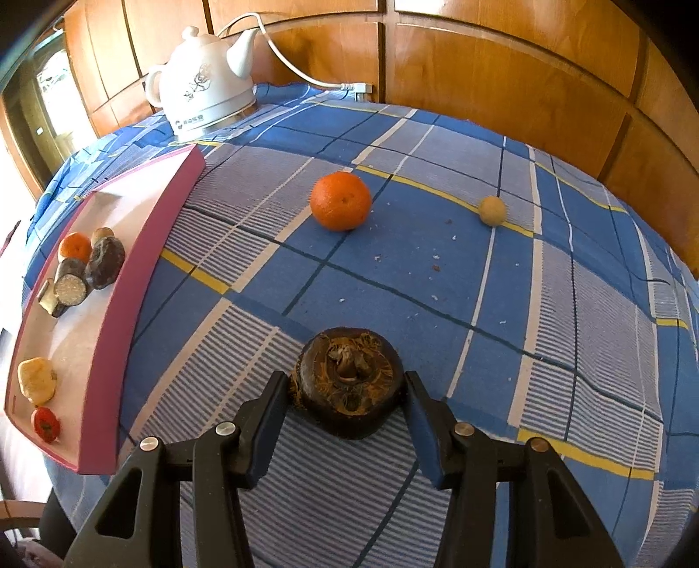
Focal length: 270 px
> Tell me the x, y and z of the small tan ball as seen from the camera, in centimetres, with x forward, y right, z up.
(17.1, 11.1, 7.2)
